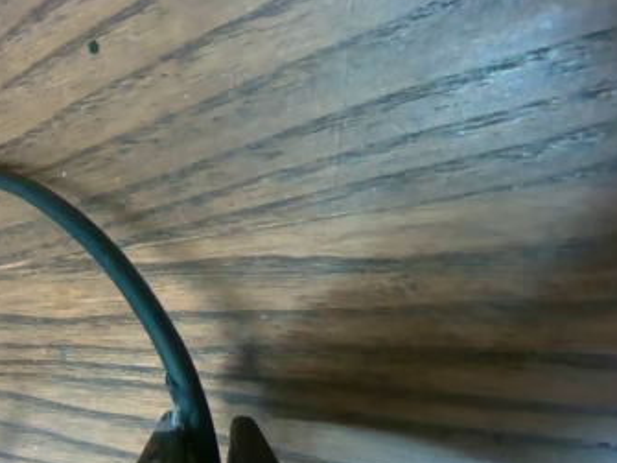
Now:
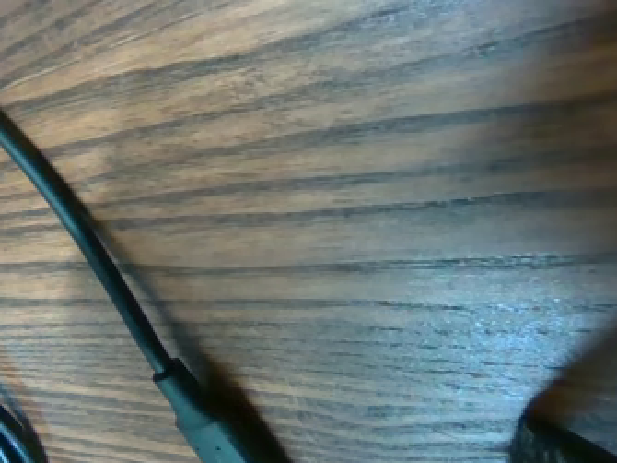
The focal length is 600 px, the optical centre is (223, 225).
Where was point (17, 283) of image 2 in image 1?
[106, 431]
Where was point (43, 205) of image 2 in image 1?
[149, 363]
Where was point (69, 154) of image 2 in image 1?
[185, 321]
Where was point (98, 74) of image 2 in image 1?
[230, 252]
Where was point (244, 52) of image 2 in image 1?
[397, 258]
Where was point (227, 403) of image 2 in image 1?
out of view
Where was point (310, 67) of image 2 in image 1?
[472, 284]
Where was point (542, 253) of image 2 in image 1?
out of view
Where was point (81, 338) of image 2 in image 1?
out of view
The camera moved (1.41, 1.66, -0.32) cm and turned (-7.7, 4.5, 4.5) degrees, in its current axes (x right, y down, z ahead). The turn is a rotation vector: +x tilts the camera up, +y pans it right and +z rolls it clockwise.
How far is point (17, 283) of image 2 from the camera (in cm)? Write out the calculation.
Same point in image 1: (106, 431)
Lens distortion: small
Corrected for the turn = (106, 431) rotated by (7.7, -4.5, -4.5) degrees = (75, 357)
Parallax in y = 357 - 283 = 74 px
Pixels from centre = 357 - 225 = 132 px
Depth = (focal length * move down - pixels from centre * move ahead) / parallax = (600 * 1.66 - 132 * (-0.32)) / 74 = (996 - (-42.24)) / 74 = 1038.24 / 74 = 14.0 cm
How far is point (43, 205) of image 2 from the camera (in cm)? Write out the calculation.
Same point in image 1: (149, 363)
Lens distortion: small
Corrected for the turn = (149, 363) rotated by (7.7, -4.5, -4.5) degrees = (111, 288)
Parallax in y = 288 - 205 = 83 px
Pixels from centre = 288 - 225 = 63 px
Depth = (focal length * move down - pixels from centre * move ahead) / parallax = (600 * 1.66 - 63 * (-0.32)) / 83 = (996 - (-20.16)) / 83 = 1016.16 / 83 = 12.2 cm
